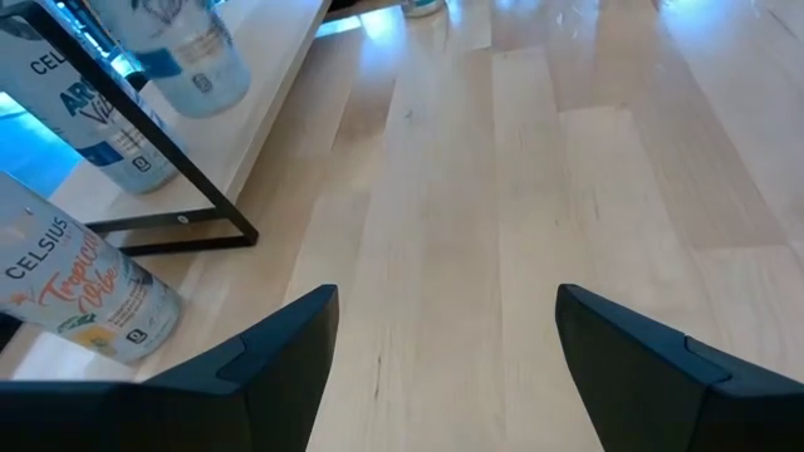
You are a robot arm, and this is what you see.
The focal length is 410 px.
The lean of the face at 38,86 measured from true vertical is 6°.
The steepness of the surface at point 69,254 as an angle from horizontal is 87°.
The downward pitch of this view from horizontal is 48°.
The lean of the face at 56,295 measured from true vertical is 3°.
